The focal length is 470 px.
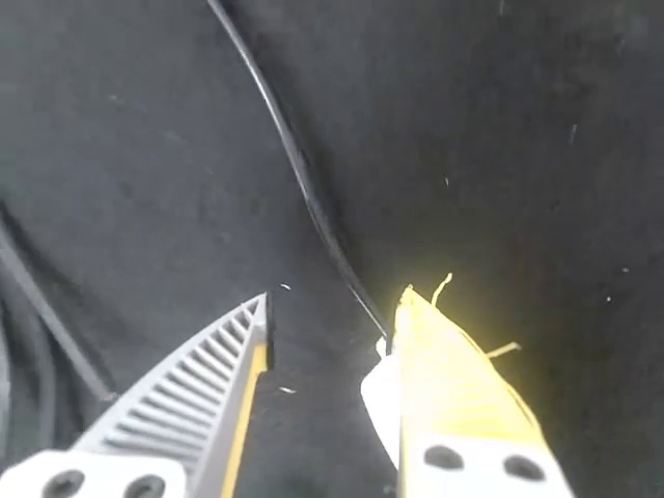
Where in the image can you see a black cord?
(302, 176)

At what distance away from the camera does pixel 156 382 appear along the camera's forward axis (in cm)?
9.3

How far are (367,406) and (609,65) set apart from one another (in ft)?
0.431

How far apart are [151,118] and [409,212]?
0.274ft

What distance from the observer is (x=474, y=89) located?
14.4 cm

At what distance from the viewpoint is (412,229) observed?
0.151 m

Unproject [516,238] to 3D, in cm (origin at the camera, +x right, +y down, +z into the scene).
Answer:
(6.3, -0.2, 15.2)

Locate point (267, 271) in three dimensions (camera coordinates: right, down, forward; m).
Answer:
(-0.017, 0.009, 0.151)

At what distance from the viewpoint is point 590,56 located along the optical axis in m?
0.144

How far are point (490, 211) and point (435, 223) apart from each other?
18 mm

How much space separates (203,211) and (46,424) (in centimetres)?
8.8

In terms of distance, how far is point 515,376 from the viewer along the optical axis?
0.159 m

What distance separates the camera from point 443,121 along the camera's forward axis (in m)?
0.145

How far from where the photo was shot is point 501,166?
148 millimetres

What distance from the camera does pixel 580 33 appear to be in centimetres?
14.3
